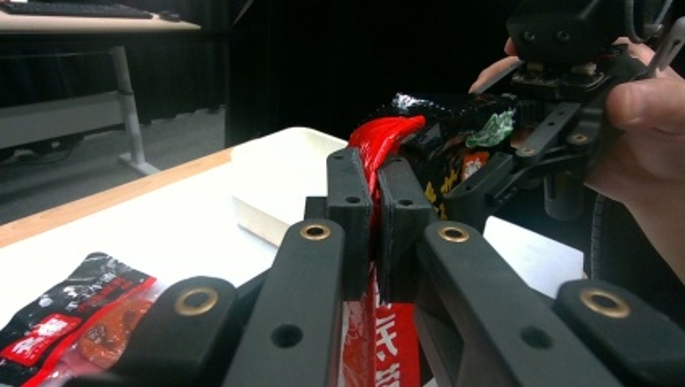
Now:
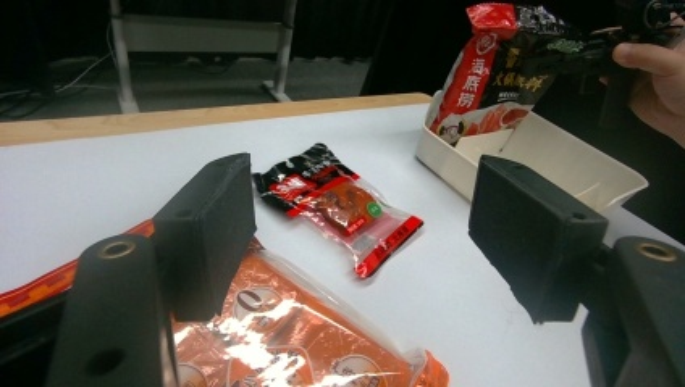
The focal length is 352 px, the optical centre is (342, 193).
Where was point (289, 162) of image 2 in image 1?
[46, 296]
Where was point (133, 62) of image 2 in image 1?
out of view
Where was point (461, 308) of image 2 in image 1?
out of view
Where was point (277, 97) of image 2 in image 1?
[139, 169]
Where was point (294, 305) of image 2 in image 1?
out of view
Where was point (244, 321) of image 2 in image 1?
out of view
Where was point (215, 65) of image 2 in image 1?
[54, 151]
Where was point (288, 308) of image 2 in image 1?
out of view
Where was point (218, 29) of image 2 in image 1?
[38, 114]
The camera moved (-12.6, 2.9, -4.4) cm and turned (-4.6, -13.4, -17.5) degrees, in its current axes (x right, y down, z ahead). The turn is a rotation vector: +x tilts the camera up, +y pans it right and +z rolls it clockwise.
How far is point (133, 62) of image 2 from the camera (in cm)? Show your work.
Same point in image 1: out of view, so can't triangulate
Depth by eye ~ 188.1 cm
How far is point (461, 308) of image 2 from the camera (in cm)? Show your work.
Same point in image 1: out of view, so can't triangulate
Depth by eye ~ 30.4 cm
